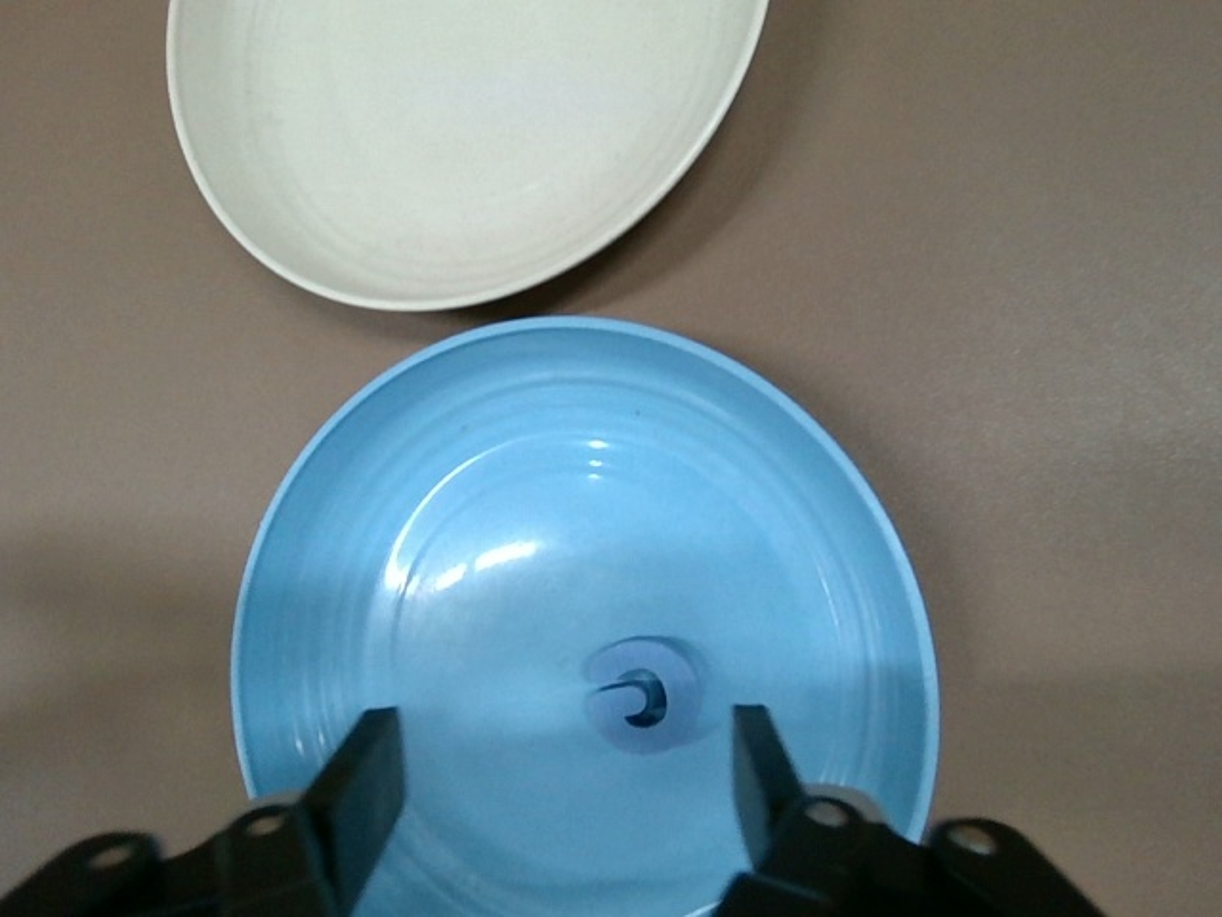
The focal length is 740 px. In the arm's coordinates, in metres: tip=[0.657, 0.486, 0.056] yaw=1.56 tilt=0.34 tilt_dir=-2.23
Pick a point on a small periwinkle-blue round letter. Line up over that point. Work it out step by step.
Small periwinkle-blue round letter: pixel (644, 694)
Going straight down, the gripper lands at: (619, 686)
Offset right in the image ≈ 0.008 m
Offset up in the image ≈ -0.002 m
Image right, in the arm's axes = (cos(yaw), sin(yaw)) = (cos(1.56), sin(1.56)) = (0.011, 1.000)
Image up, in the arm's axes = (-sin(yaw), cos(yaw)) = (-1.000, 0.011)
Move = offset right × image right + offset up × image up = 0.008 × (0.011, 1.000) + (-0.002) × (-1.000, 0.011) = (0.002, 0.008) m
New position = tip + move = (0.657, 0.486) + (0.002, 0.008) = (0.659, 0.494) m
Distance to move = √(0.002² + 0.008²) = 0.008 m
Lined up before moving (within 0.02 m)? 0.008 < 0.02, so yes
